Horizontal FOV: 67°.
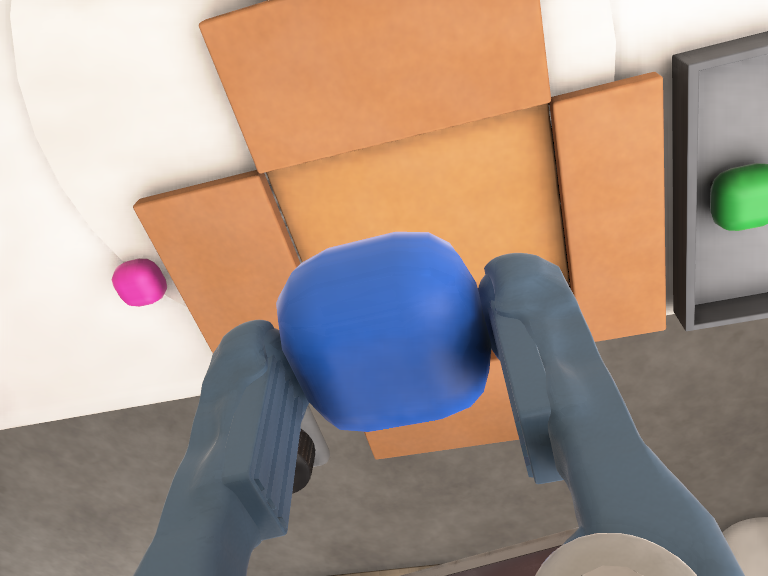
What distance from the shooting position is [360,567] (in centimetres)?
231.0

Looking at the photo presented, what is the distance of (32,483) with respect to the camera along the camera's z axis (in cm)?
212.5

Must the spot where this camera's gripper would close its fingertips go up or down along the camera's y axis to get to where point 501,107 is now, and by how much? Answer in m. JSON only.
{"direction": "up", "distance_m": 0.113}

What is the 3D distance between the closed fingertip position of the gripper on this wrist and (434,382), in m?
0.020

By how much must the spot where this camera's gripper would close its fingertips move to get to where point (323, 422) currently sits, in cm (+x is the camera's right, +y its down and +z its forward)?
(-19.5, 42.1, 174.8)

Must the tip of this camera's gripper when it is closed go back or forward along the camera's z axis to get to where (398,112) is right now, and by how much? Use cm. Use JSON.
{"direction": "forward", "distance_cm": 21.5}

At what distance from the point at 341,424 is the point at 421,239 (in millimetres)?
40

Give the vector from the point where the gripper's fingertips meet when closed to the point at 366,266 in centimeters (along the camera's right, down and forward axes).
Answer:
(-0.4, -1.4, -1.9)

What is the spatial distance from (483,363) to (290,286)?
3.9cm

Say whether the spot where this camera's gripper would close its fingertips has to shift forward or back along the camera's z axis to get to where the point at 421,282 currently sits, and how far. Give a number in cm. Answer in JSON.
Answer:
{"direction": "back", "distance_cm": 2.2}

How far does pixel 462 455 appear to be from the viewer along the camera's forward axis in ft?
6.304

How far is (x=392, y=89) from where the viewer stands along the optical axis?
331 mm

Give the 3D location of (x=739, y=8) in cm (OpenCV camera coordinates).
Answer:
(19.5, -15.3, 32.0)

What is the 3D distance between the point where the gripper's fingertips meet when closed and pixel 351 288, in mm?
24

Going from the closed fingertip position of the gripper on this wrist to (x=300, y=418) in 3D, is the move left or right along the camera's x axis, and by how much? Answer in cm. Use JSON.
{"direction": "left", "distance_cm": 1.8}

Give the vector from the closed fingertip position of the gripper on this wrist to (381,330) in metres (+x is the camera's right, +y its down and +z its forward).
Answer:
(-0.002, -0.003, -0.022)

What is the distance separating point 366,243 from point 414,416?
0.113ft

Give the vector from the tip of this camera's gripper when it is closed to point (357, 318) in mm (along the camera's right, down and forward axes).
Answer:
(-6, -5, -22)

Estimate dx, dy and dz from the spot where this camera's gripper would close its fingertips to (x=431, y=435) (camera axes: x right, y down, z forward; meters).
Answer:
(0.038, 0.112, 0.361)

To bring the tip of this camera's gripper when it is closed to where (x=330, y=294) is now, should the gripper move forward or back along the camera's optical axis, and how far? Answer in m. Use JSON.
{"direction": "back", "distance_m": 0.020}
